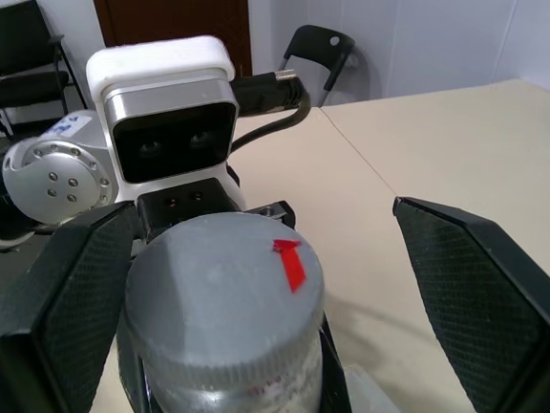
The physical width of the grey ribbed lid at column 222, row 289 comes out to 42mm.
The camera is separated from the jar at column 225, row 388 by 68mm.
